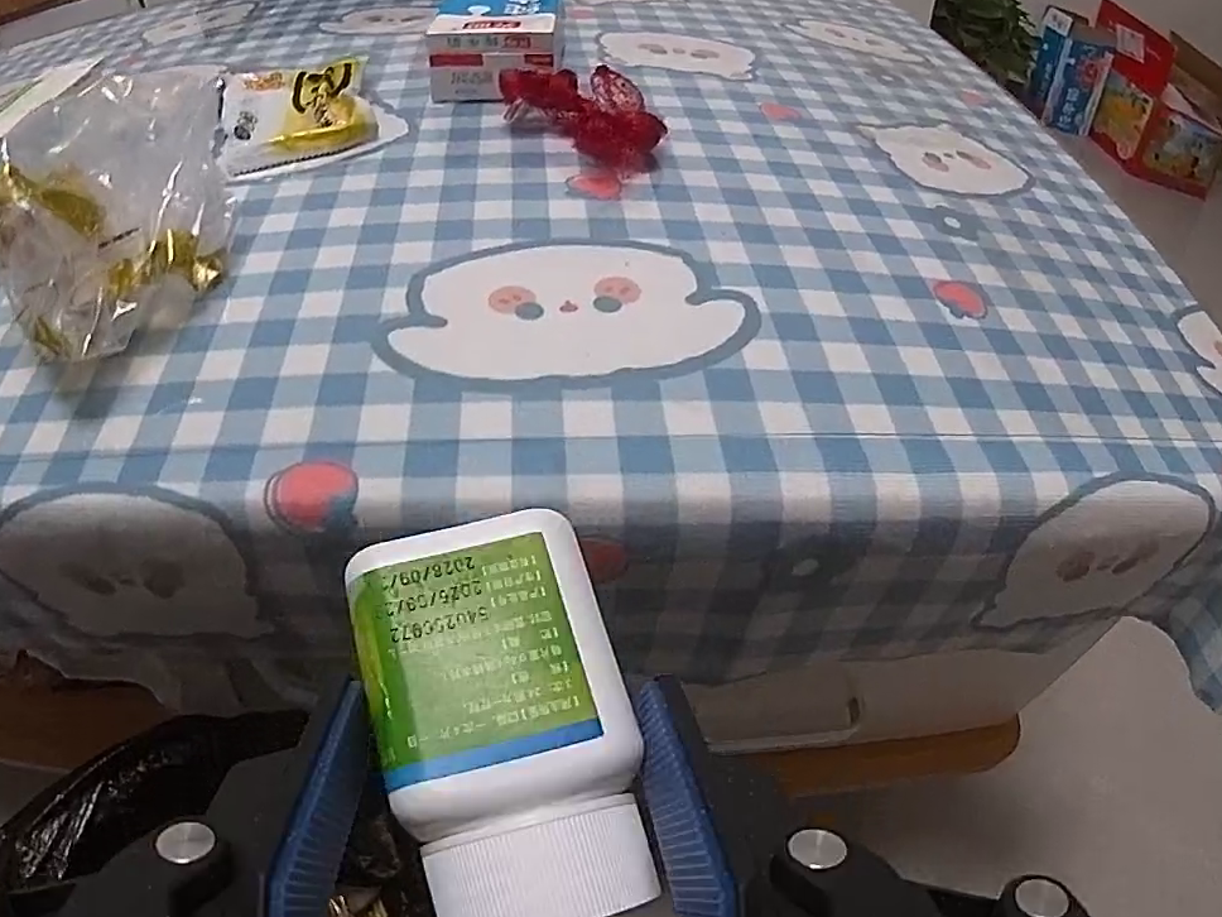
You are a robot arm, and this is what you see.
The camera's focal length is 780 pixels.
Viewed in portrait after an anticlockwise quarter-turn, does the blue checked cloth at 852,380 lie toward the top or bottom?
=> top
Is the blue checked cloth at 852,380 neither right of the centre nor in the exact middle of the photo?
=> no
